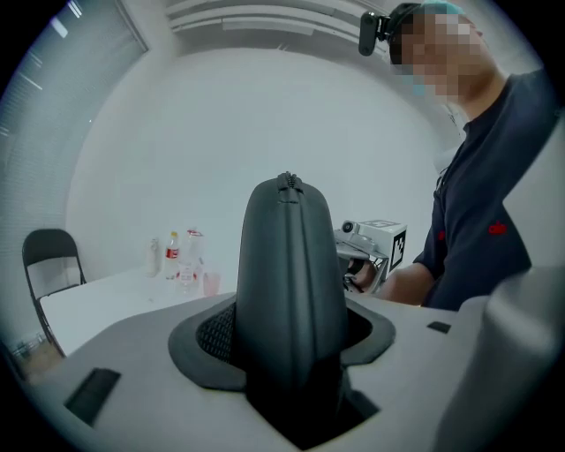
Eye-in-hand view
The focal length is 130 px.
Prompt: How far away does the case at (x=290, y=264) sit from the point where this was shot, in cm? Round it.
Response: approximately 7 cm

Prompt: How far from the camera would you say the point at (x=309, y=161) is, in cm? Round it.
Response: approximately 64 cm

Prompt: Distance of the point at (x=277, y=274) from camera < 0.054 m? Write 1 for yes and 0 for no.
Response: 0

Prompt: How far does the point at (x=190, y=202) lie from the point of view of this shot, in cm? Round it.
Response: approximately 57 cm

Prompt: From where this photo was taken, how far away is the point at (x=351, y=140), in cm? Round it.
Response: approximately 67 cm

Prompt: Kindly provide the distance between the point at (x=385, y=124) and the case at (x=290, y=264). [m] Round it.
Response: approximately 1.26 m

